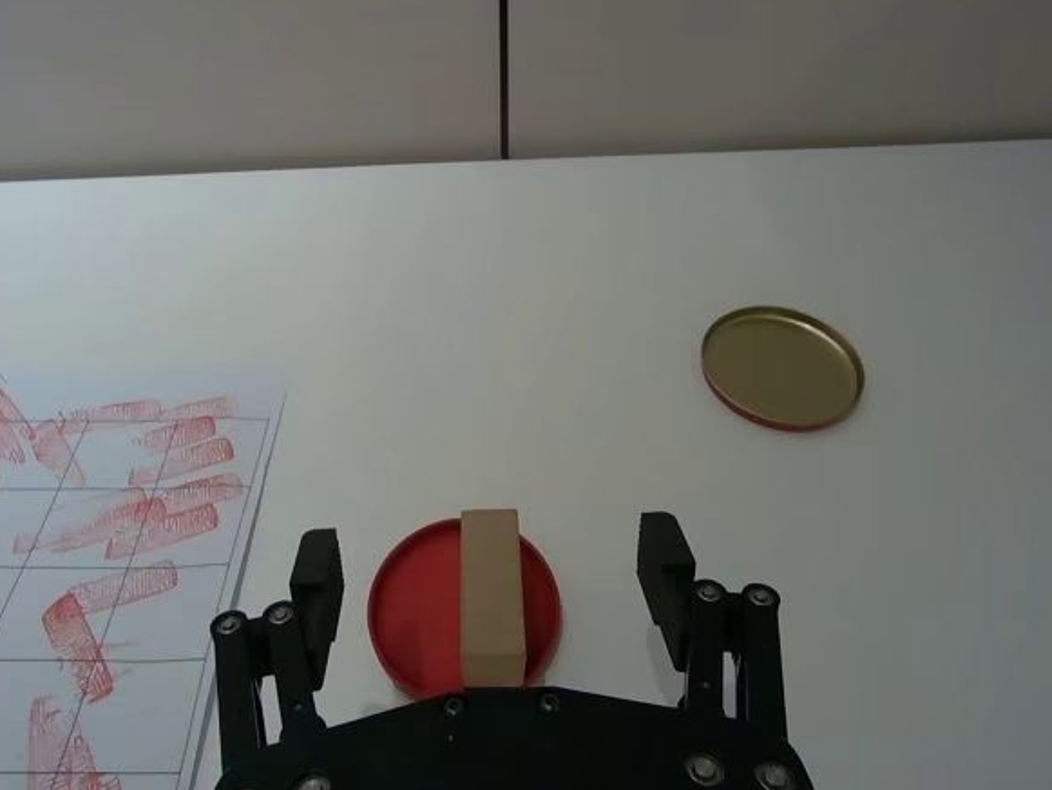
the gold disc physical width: 8.4 cm
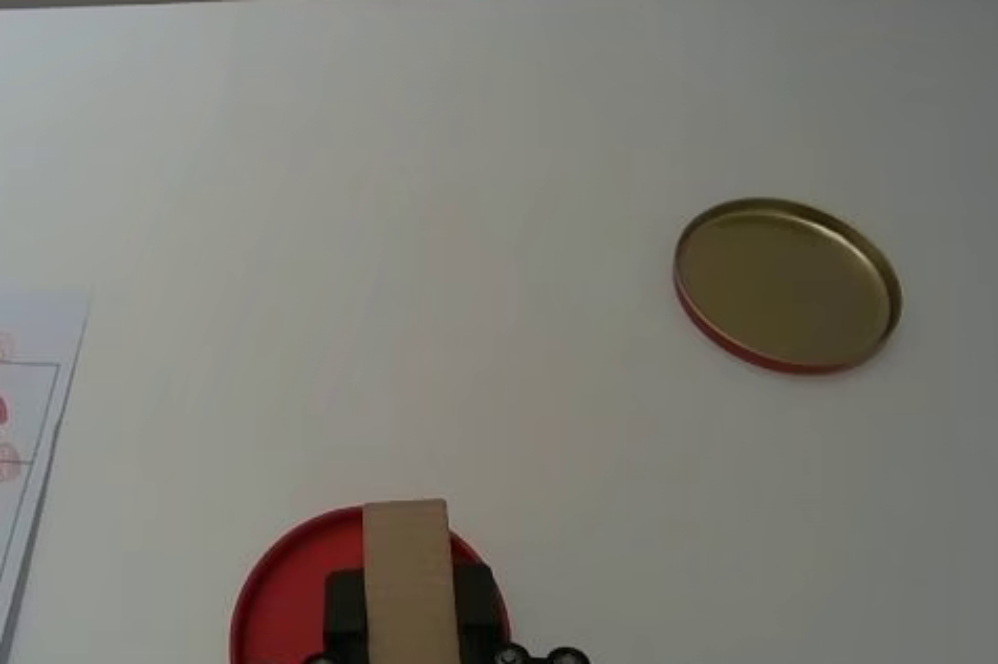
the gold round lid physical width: 8.2 cm
